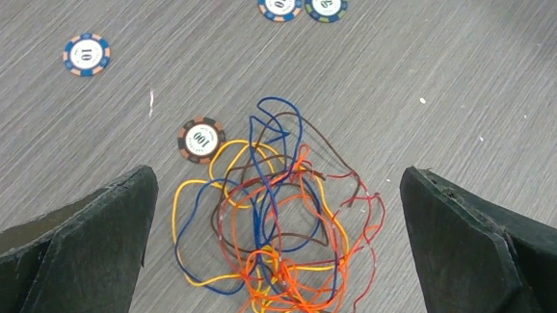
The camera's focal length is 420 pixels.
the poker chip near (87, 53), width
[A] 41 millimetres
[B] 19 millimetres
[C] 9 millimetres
A
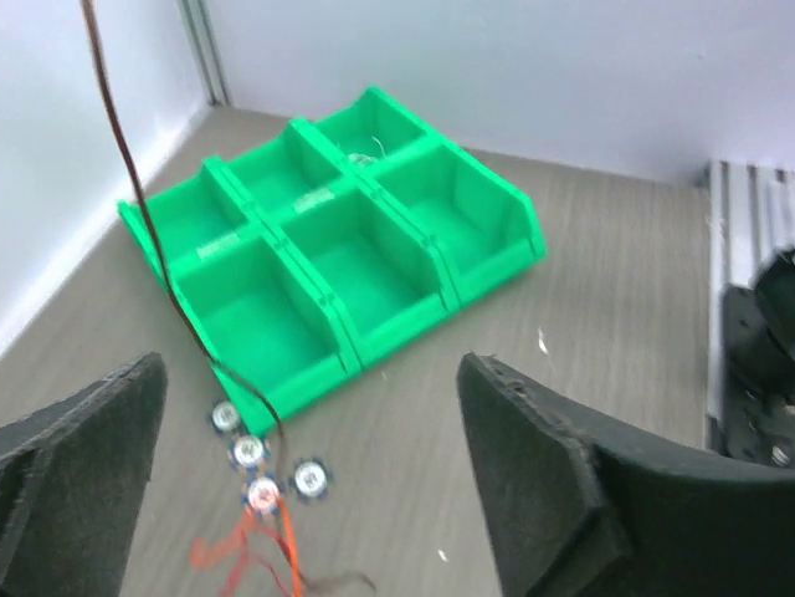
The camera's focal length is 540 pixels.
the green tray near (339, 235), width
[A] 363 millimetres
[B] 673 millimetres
A
